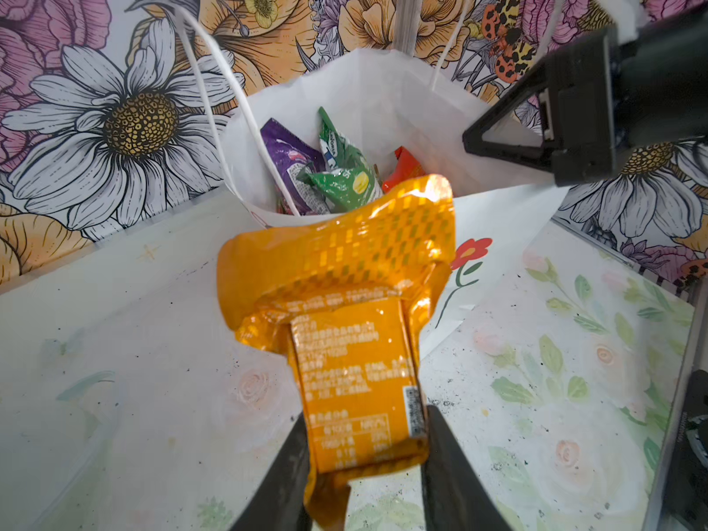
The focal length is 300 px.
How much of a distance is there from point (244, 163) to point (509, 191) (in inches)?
7.71

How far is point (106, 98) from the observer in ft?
1.339

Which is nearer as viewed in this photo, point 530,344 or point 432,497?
point 432,497

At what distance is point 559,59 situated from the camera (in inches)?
5.59

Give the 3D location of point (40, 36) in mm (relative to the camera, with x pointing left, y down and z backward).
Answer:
(346, -238, -341)

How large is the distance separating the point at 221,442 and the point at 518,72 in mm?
737

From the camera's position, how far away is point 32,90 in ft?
1.183

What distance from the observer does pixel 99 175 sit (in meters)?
0.453

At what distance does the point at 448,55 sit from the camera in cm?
63.9

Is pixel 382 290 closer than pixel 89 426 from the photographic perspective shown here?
Yes

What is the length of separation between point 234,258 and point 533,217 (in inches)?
8.50

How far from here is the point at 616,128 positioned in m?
0.147

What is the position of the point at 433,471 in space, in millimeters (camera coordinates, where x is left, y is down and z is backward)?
(-20, 48, -75)

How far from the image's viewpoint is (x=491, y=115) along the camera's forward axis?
204 mm

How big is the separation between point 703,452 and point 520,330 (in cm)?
21.4

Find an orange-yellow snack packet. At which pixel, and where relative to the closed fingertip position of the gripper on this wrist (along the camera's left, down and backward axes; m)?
(352,294), offset (0.005, -0.041, 0.012)

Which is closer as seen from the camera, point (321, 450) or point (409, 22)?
point (321, 450)

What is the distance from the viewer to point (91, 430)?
1.099ft

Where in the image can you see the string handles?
[214, 115]
